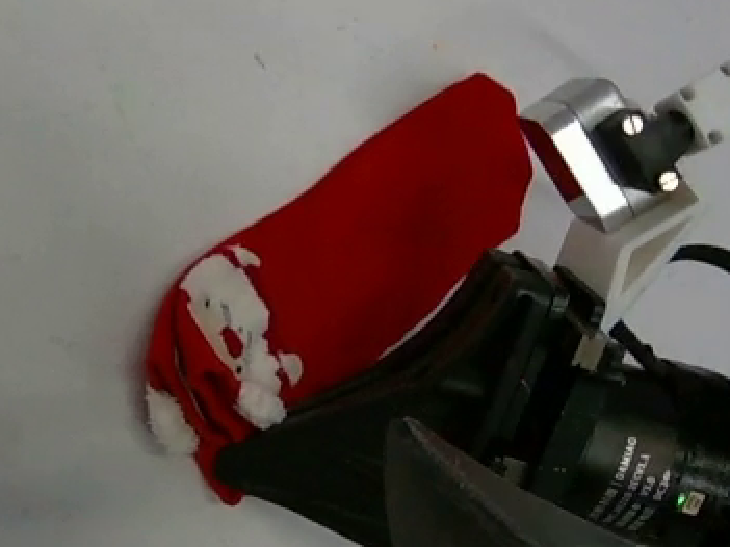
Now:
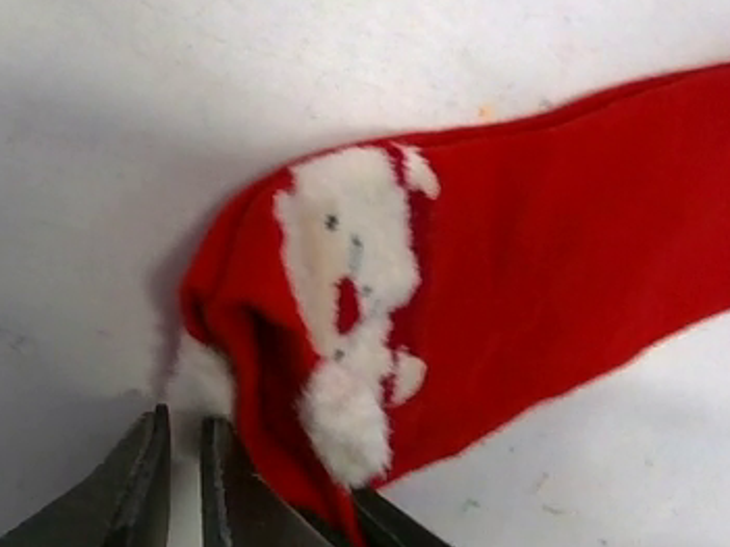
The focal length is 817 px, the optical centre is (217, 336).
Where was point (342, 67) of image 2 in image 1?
[224, 185]
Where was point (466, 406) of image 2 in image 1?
[342, 375]
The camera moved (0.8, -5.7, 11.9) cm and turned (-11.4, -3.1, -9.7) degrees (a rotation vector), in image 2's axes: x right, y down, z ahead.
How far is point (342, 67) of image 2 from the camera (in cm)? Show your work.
In image 1: (224, 185)
Lens distortion: small
Corrected for the turn = (224, 185) rotated by (11.4, 3.1, 9.7) degrees = (311, 16)
Disparity in y = 16 - 67 = -51 px
Pixels from centre = 16 - 336 = -320 px
Depth = (focal length * move down - pixels from centre * move ahead) / disparity = (817 * (-5.7) - (-320) * 11.9) / (-51) = (-4656.9 - (-3808)) / (-51) = -848.9 / (-51) = 16.6 cm
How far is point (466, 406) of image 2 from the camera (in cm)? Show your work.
In image 1: (342, 375)
Lens distortion: small
Corrected for the turn = (342, 375) rotated by (11.4, 3.1, 9.7) degrees = (394, 237)
Disparity in y = 237 - 406 = -169 px
Pixels from centre = 237 - 336 = -99 px
Depth = (focal length * move down - pixels from centre * move ahead) / disparity = (817 * (-5.7) - (-99) * 11.9) / (-169) = (-4656.9 - (-1178.1)) / (-169) = -3478.8 / (-169) = 20.6 cm
